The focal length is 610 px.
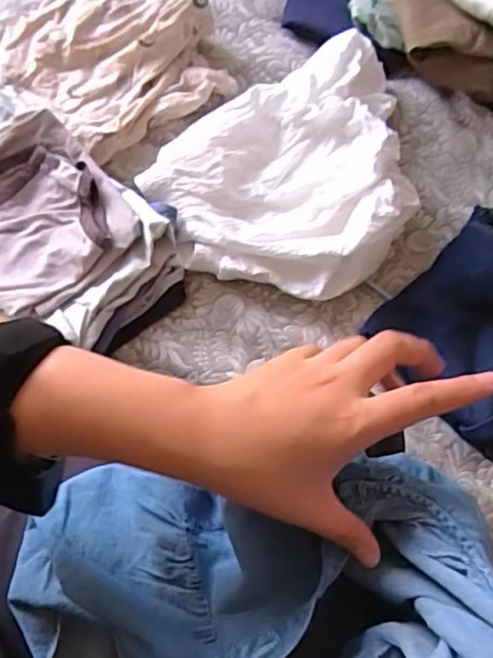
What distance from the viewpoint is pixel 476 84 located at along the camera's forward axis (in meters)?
0.70

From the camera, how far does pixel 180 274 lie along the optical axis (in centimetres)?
61.6

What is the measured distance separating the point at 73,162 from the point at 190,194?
0.12 metres

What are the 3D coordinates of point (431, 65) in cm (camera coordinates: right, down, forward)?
(20.5, -28.6, 70.2)

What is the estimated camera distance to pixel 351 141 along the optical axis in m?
0.65

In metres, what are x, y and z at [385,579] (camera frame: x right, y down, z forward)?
(0.077, 0.139, 0.324)

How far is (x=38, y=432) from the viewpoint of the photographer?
286 mm

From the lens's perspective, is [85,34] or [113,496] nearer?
[113,496]

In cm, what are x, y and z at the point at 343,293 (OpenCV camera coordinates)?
(9.8, -3.3, 61.6)

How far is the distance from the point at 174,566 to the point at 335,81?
522 millimetres

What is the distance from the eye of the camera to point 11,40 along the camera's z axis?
709 mm

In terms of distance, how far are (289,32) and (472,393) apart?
59.6cm

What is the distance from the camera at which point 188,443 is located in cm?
28.8

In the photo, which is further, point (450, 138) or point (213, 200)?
point (450, 138)

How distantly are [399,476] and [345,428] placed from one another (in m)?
0.06

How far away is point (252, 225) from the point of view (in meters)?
0.63

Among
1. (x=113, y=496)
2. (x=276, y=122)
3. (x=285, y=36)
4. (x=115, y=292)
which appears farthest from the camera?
(x=285, y=36)

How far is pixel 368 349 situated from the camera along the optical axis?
0.34 m

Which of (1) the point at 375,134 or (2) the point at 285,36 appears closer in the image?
(1) the point at 375,134

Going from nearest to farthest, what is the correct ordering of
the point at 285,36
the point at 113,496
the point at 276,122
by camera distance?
the point at 113,496 → the point at 276,122 → the point at 285,36

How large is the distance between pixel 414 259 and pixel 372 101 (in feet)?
0.55

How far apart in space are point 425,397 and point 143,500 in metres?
0.18

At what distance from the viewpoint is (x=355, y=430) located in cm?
30.7
